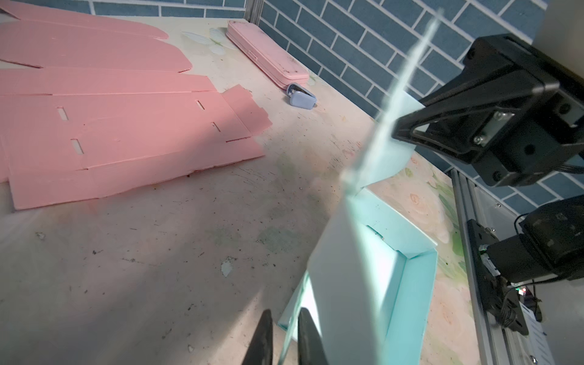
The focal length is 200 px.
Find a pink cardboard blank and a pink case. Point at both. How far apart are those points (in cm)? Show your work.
Pink cardboard blank: pixel (88, 19), depth ≈ 30.8 cm
Pink case: pixel (283, 69), depth ≈ 42.1 cm
Gap in the image plane ≈ 29.0 cm
Depth gap = 42.1 − 30.8 = 11.3 cm
Straight-line distance = √(gap in the image plane² + depth gap²) = √(29.0² + 11.3²) = 31.1 cm
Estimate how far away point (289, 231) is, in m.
0.241
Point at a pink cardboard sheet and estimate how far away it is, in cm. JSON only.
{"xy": [51, 80], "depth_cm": 22.7}
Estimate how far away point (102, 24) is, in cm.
31.5
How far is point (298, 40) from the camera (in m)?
0.619
